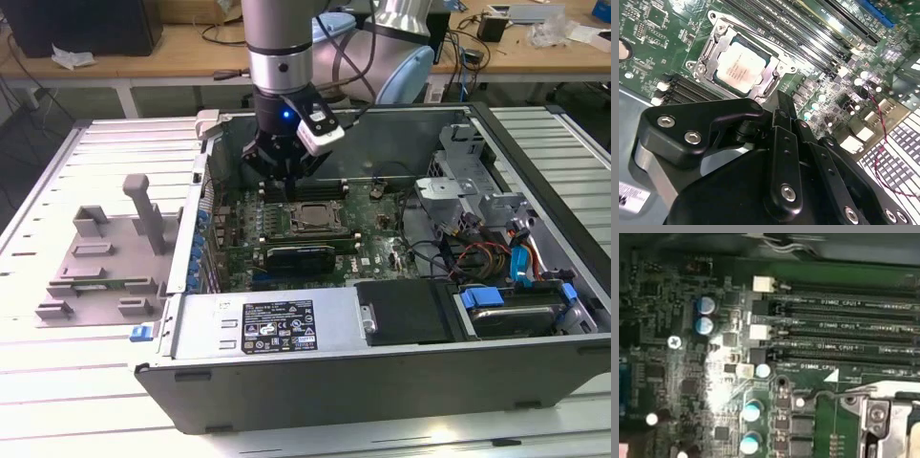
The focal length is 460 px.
- I need to know: is pixel (698, 426) over 10 centimetres from the camera?
- yes
- Distance, pixel (770, 253) to pixel (888, 347)?
- I'd say 6.9 centimetres.
- If I'm looking through this camera, how far away is pixel (758, 431)?
- Somewhere near 21.8 centimetres.
- i need the depth for pixel (652, 274)
- I'd estimate 22.1 centimetres.
- Can you estimate how far pixel (698, 426) is from pixel (652, 274)?
- That's roughly 7.4 centimetres.
